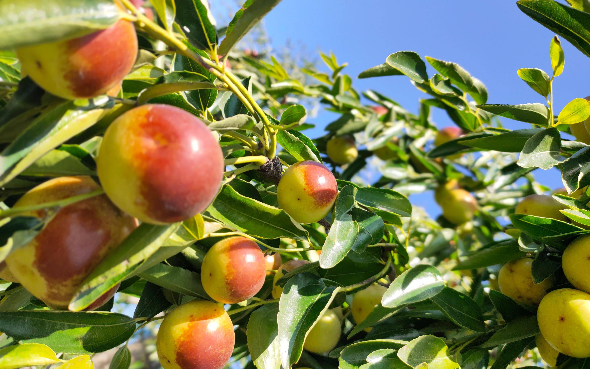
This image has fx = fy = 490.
Give your best guess for how wide the yellow-green jujube at (307, 191) is. I need it in millimeters. Format: JSON
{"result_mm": 25}

Does the jujube fruit at (67, 241) surpass 17 millimetres in width? Format: JSON
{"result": true}

In terms of depth, which comes first from the camera: the yellow-green jujube at (307, 191) or the green leaf at (122, 262)? Format: JSON
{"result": "green leaf"}

